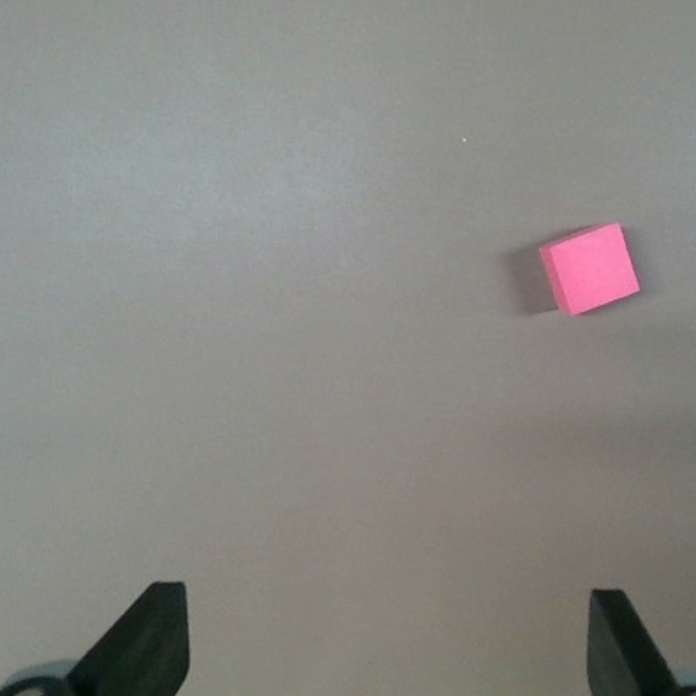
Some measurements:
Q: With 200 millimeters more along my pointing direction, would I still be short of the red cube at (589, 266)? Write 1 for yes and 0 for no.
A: 1
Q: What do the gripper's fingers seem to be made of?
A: They look like dark plastic or rubber.
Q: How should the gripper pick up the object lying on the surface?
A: Turn the jaws to line up with two opposite sides, then close gently.
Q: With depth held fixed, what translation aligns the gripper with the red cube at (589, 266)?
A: I'd say 138 millimeters to the right and 110 millimeters up.
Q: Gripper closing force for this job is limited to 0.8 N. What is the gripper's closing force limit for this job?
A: 0.8 N
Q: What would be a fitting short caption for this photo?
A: Gripper above a nearly empty surface
